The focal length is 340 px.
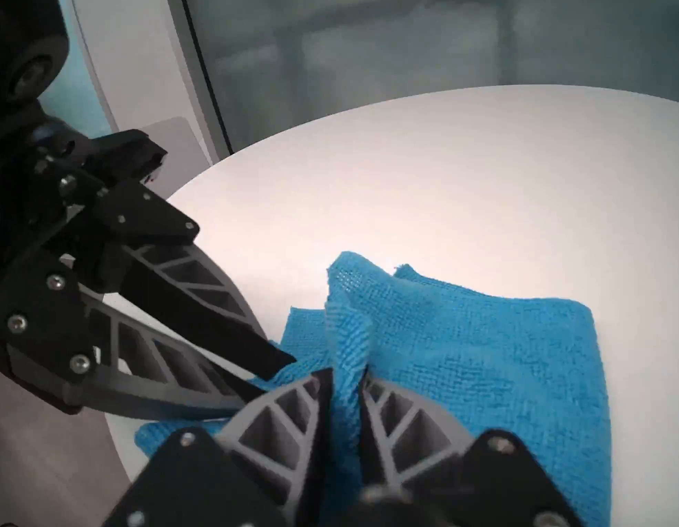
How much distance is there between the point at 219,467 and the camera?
61mm

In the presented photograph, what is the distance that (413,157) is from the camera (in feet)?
1.243

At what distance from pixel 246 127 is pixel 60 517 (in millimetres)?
1388

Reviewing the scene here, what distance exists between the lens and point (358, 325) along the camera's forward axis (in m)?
0.111

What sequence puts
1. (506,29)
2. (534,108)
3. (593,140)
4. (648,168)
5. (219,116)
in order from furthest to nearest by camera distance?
(219,116)
(506,29)
(534,108)
(593,140)
(648,168)

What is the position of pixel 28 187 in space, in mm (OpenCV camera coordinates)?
(-88, -22, 81)

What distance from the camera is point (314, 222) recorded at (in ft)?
0.937

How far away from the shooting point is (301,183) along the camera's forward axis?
0.375 metres

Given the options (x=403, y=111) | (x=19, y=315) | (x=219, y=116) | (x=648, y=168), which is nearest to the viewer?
(x=19, y=315)

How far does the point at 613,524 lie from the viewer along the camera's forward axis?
0.249 ft

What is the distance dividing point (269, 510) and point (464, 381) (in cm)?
9.0

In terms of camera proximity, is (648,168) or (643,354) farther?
(648,168)

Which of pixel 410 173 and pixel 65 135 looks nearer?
pixel 65 135

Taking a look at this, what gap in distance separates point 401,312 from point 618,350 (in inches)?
3.83

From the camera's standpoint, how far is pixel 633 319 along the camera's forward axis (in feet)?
0.452

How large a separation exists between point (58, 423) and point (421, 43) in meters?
1.724

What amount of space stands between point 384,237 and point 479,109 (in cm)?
41.1

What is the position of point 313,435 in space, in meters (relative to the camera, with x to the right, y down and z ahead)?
(-0.006, 0.040, 0.074)

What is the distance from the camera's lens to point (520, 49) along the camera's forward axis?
72.4cm

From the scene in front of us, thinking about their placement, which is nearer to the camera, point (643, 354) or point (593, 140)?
point (643, 354)

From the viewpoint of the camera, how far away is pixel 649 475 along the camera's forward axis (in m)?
0.083

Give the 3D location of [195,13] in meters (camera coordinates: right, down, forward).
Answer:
(-0.447, -0.781, 0.950)

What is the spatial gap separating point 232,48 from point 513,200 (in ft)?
3.491
